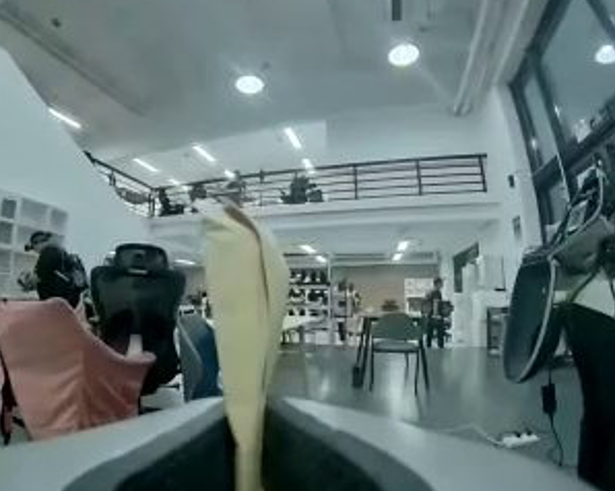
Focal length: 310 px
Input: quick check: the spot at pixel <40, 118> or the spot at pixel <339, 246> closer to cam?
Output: spot at pixel <40, 118>
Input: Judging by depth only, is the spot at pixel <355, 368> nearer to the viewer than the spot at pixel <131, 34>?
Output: yes
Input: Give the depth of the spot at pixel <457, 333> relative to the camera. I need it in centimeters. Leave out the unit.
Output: 577
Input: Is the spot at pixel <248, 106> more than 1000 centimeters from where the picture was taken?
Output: no
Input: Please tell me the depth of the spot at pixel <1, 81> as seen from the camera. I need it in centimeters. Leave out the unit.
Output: 223
